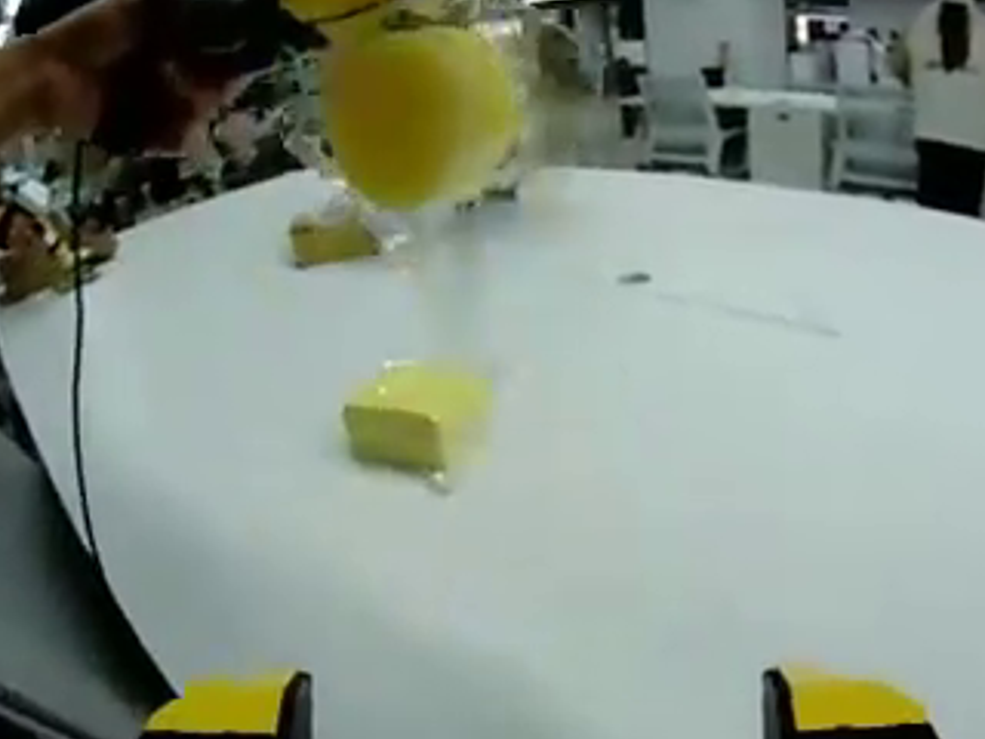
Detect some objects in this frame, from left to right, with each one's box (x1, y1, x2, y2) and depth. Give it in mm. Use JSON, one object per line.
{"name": "yellow wrapped block", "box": [289, 216, 382, 268], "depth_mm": 896}
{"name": "yellow wrapped block", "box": [345, 363, 492, 474], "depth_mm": 423}
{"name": "white office chair", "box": [640, 74, 723, 176], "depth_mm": 3272}
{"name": "white office chair", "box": [831, 95, 917, 197], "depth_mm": 2683}

